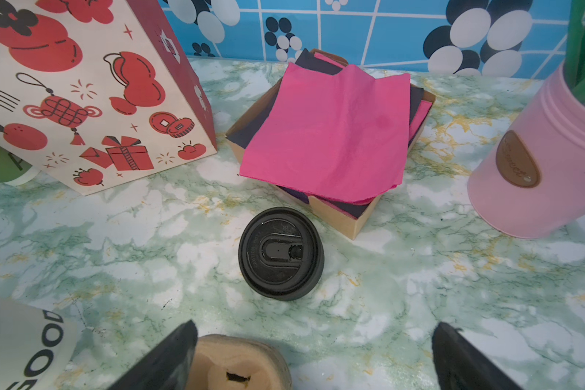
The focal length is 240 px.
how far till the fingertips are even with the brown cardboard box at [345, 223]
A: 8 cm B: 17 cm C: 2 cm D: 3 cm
B
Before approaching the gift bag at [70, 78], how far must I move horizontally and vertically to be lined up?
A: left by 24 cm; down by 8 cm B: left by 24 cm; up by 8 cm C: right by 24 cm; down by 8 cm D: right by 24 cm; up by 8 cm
B
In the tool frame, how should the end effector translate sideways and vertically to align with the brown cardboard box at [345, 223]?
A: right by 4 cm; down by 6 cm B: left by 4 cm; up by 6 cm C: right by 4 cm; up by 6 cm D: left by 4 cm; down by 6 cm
A
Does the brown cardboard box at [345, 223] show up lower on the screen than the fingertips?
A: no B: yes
A
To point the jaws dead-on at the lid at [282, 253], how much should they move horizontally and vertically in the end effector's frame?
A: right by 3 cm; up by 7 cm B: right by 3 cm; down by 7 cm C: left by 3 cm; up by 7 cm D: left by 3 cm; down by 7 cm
D
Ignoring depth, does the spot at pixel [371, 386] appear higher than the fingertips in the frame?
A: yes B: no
B
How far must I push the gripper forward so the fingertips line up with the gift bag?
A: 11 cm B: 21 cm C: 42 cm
B
